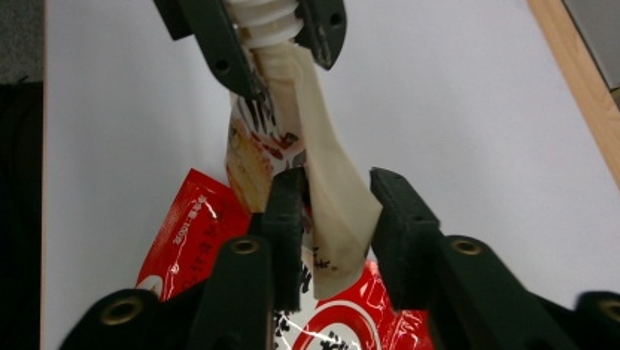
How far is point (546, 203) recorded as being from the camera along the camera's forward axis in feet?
0.981

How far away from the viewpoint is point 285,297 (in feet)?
0.226

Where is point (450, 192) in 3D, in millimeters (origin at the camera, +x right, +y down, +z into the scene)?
(123, 16, 283)

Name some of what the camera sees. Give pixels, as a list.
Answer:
- small spouted pouch (292,152)

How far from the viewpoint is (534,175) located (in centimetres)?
30.6

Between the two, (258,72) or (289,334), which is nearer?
(258,72)

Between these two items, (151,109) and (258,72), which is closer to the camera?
(258,72)

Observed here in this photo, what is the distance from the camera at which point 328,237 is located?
73 mm

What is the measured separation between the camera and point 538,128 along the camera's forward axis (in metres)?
0.326

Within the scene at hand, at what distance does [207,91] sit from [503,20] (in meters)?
0.339

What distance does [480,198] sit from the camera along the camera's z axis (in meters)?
0.287

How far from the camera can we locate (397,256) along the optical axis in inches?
2.75

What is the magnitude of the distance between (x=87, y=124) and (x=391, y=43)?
0.279 m

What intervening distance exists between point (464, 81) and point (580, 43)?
216mm

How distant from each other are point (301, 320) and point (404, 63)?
25.3 cm

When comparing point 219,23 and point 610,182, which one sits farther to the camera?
point 610,182

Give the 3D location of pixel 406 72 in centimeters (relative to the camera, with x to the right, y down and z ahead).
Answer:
(9.4, -10.1, 31.6)

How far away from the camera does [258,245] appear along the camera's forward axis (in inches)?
2.49
